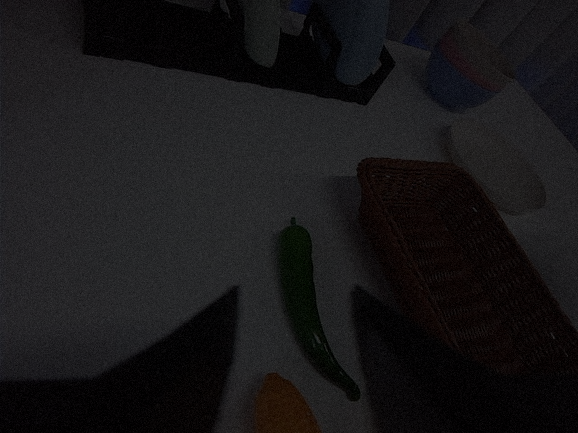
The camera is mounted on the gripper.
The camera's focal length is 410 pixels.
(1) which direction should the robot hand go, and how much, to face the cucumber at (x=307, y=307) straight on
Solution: Right: 10 mm and down: 122 mm.
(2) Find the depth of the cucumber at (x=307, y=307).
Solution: ~349 mm.
